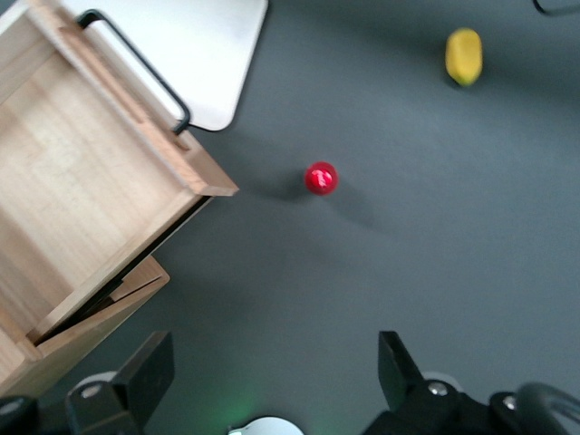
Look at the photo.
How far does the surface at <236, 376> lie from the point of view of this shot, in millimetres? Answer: about 700 mm
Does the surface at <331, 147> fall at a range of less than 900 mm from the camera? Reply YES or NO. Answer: YES
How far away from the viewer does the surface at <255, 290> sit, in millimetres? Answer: about 679 mm
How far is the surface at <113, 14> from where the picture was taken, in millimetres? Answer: about 636 mm
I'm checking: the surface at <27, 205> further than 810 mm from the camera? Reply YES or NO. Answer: NO
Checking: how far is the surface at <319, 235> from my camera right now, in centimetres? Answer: about 65.9 cm
